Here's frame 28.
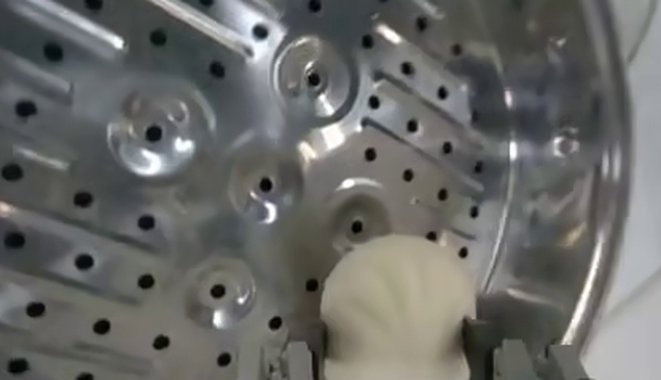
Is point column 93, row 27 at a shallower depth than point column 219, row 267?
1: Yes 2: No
1: Yes
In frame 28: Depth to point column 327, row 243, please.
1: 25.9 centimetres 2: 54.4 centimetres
1: 25.9 centimetres
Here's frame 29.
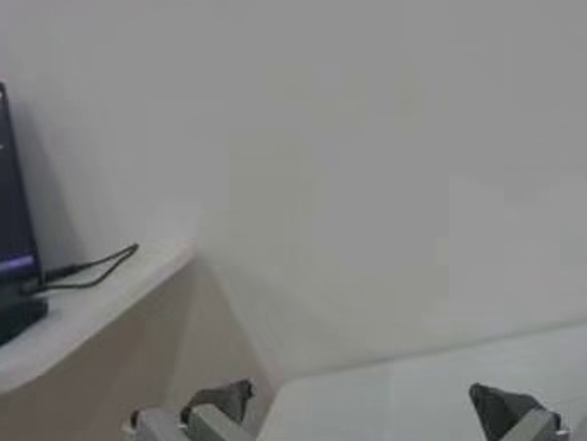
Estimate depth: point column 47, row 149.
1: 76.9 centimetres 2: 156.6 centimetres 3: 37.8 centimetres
1: 76.9 centimetres
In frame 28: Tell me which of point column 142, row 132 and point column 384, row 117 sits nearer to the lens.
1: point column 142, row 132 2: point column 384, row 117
1: point column 142, row 132
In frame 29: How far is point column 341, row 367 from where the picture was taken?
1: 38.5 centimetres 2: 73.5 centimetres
2: 73.5 centimetres
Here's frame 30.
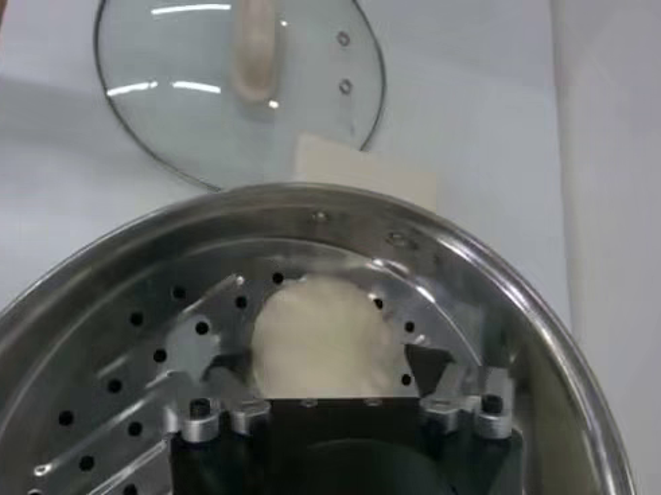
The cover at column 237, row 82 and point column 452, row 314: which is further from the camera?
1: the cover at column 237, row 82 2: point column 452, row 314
1: the cover at column 237, row 82
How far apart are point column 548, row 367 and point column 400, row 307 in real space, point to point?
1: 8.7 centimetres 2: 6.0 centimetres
1: 8.7 centimetres
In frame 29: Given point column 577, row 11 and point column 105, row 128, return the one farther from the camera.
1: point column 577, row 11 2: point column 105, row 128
2: point column 105, row 128
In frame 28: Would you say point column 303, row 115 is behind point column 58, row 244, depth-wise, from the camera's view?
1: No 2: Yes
2: Yes
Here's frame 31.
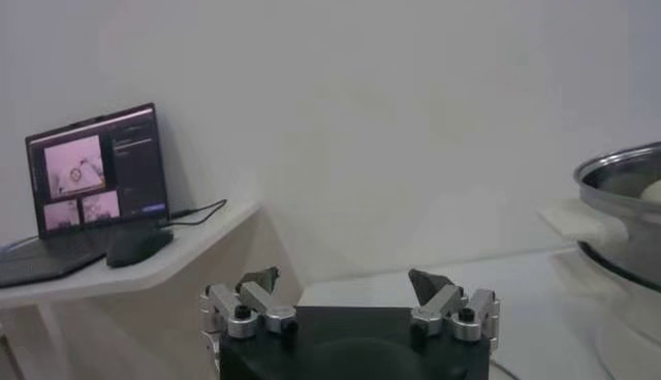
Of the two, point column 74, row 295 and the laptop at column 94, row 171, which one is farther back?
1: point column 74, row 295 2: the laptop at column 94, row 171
2: the laptop at column 94, row 171
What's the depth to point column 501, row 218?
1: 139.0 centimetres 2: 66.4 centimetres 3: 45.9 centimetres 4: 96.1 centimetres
2: 66.4 centimetres
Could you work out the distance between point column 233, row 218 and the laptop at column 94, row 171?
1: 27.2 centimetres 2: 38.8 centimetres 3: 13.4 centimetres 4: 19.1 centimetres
2: 38.8 centimetres
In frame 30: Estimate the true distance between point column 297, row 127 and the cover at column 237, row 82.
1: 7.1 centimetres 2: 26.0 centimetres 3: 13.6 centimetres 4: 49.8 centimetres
1: 7.1 centimetres
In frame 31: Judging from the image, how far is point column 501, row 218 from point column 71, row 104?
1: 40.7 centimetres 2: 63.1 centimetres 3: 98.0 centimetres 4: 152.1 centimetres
3: 98.0 centimetres
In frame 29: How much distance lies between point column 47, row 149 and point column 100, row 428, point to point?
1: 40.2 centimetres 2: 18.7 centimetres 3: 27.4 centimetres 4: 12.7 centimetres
1: 40.2 centimetres
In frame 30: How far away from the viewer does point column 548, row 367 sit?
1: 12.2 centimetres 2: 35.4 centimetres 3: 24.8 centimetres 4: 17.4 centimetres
3: 24.8 centimetres
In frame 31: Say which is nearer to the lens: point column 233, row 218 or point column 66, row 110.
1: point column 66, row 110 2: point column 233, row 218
2: point column 233, row 218
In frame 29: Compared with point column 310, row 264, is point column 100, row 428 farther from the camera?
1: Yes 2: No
1: Yes
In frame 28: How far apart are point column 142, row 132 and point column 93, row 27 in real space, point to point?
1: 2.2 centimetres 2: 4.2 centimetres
2: 4.2 centimetres
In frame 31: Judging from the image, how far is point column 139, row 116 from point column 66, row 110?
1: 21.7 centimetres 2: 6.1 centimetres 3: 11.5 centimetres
1: 21.7 centimetres
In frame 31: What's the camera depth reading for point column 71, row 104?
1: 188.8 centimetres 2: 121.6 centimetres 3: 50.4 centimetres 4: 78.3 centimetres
4: 78.3 centimetres
